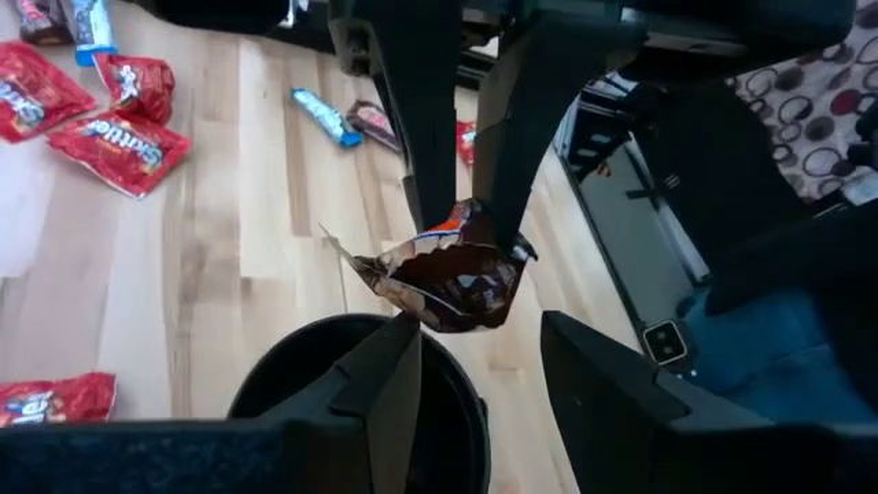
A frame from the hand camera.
Measured from the gripper's fingertips, the farther of the red candy located at (135, 76) and the brown candy located at (446, 276) is the red candy.
Vertical direction in the photo, the brown candy located at (446, 276) to the red pack located at (126, 148): up.
Since the red pack located at (126, 148) won't move, the brown candy located at (446, 276) must go to the left in the image to meet it.
